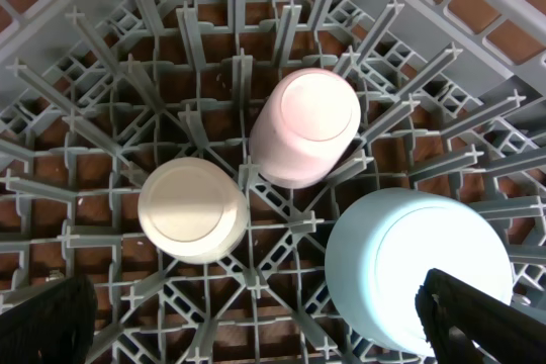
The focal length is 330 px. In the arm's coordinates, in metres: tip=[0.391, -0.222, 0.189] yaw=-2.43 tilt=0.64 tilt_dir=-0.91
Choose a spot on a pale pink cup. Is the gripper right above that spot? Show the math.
Pale pink cup: pixel (307, 122)
Where the gripper would land: (244, 268)
Offset right in the image: about 0.036 m
Offset up in the image: about 0.091 m
Image right, in the arm's axes = (cos(yaw), sin(yaw)) = (cos(-2.43), sin(-2.43)) = (-0.757, -0.653)
Image up, in the arm's axes = (-sin(yaw), cos(yaw)) = (0.653, -0.757)
Move = offset right * image right + offset up * image up = 0.036 * (-0.757, -0.653) + 0.091 * (0.653, -0.757) = (0.032, -0.092) m
Target = tip + move = (0.391, -0.222) + (0.032, -0.092) = (0.423, -0.314) m
Distance to move = sqrt(0.032^2 + (-0.092)^2) = 0.097 m
Lined up (within 0.02 m)? 0.097 >= 0.02, so no
